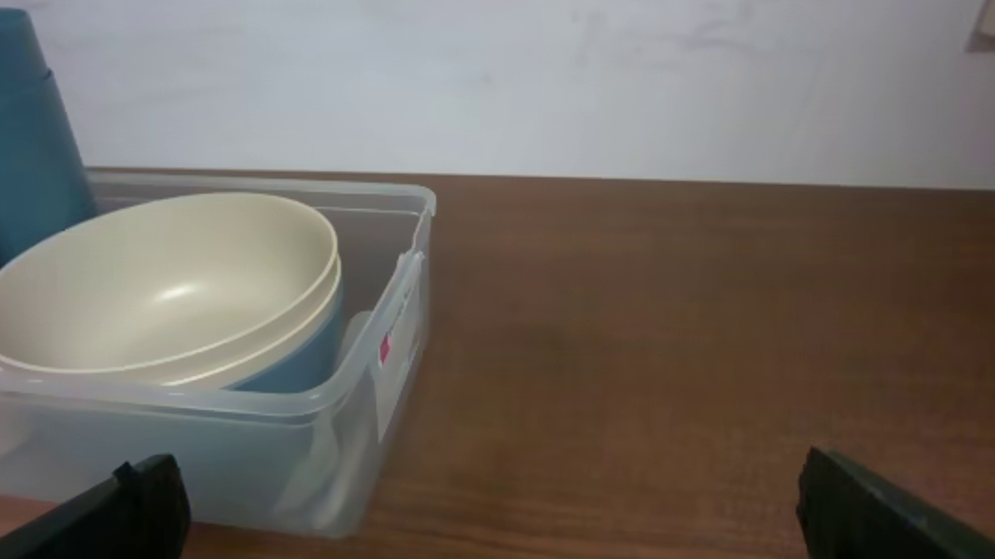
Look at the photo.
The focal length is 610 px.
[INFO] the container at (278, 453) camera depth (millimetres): 235
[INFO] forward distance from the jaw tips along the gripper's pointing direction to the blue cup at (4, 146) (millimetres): 232
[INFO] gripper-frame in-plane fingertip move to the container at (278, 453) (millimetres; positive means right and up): -78, -93
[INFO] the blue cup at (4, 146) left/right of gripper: left
